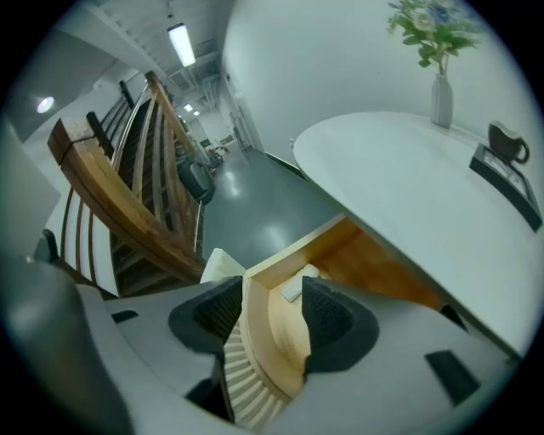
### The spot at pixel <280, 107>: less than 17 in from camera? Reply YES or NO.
NO

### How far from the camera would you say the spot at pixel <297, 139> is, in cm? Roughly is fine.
roughly 20 cm

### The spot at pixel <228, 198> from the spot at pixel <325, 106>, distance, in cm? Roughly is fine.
roughly 145 cm

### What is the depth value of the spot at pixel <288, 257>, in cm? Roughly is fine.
roughly 21 cm

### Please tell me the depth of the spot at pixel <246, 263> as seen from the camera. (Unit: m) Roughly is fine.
roughly 0.90 m

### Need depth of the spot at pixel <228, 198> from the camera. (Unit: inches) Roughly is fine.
roughly 65 in

